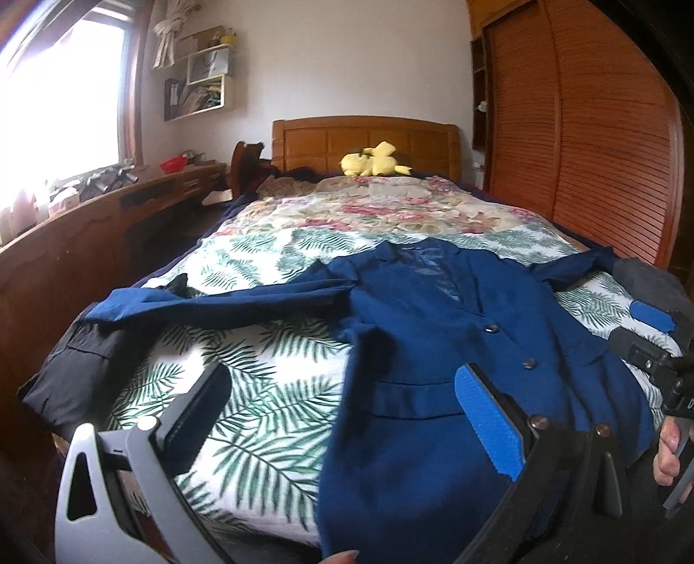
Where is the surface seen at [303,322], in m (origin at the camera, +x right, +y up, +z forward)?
(-0.059, -0.051, 0.396)

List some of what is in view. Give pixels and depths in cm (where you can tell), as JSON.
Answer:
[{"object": "floral quilt", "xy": [391, 213], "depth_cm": 106.1}, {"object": "navy blue suit jacket", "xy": [434, 356], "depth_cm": 30.6}, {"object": "wooden desk", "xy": [87, 243]}, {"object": "wardrobe", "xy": [607, 143]}, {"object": "bed", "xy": [269, 347], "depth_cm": 34.0}, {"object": "yellow plush toy", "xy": [373, 165], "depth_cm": 165.9}]

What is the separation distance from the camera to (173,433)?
62 mm

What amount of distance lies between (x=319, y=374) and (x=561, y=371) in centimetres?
30.7

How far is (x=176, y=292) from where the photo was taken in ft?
1.323

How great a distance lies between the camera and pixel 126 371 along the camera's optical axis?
0.265m

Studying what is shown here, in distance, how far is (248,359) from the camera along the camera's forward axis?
315 mm

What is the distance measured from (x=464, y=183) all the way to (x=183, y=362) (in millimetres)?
2009

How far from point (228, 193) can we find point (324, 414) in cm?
162.2

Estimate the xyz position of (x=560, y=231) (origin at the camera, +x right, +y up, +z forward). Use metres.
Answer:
(0.795, 0.207, 0.718)

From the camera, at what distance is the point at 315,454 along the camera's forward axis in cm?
20.0

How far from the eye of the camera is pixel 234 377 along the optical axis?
0.286 metres

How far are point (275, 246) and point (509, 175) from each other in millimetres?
1487

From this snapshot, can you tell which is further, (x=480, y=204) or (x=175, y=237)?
(x=175, y=237)

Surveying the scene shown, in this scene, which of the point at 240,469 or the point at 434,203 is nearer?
the point at 240,469

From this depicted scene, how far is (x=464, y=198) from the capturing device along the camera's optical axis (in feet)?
4.339

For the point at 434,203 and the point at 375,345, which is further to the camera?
the point at 434,203

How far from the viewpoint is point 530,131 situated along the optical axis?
1.005 metres
